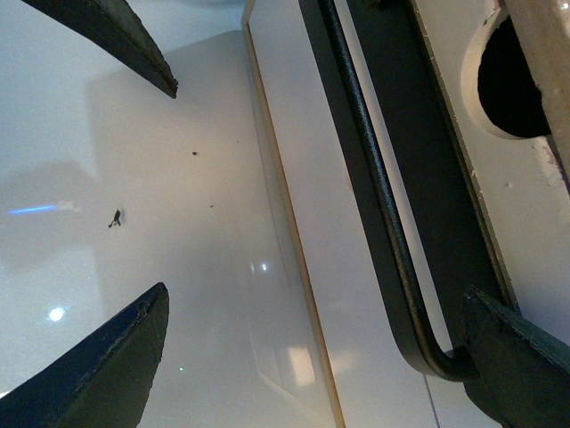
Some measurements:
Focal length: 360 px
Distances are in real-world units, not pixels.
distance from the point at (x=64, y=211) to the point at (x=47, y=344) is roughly 8.4 cm
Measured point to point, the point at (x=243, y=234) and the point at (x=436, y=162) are 17.7 cm apart.
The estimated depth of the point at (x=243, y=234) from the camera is 27.4 cm.
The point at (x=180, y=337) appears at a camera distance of 24.4 cm.
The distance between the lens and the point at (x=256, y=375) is 25.6 cm.
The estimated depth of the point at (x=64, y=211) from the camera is 23.5 cm.
